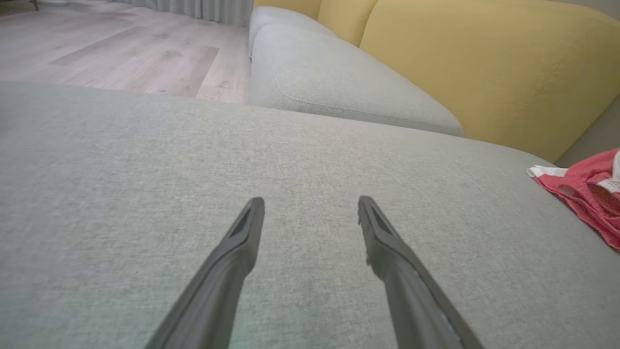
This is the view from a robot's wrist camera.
Query: The surface at (207, 235) and the surface at (342, 237): which one is nearer to the camera?
Result: The surface at (207, 235)
Query: Estimate the camera's range to the surface at (179, 33). A rough figure will do. Spell it out.
Result: Two hundred seven centimetres
Query: I want to know how far the surface at (250, 224) is from the camera. A rough figure will do. Spell it out.
Result: Nine centimetres
Query: which of the surface at (229, 96) and the surface at (56, 287) does the camera see from farther away
Result: The surface at (229, 96)
Query: What distance separates the surface at (273, 194) from the camera? A rough figure will do. Spell it out.
Result: Eighteen centimetres
Query: So how far is the surface at (342, 237) from the surface at (207, 235)? A rough figure will do. Spell it out.
Result: Nine centimetres
Query: I'd like to know the distance between the surface at (273, 194) and the surface at (229, 96). A rough figure will do. Spell it out.
Result: One hundred twenty-four centimetres
Query: How far from the surface at (179, 33) is the surface at (250, 224)? A rough figure will do. Spell it out.
Result: Two hundred sixty-eight centimetres
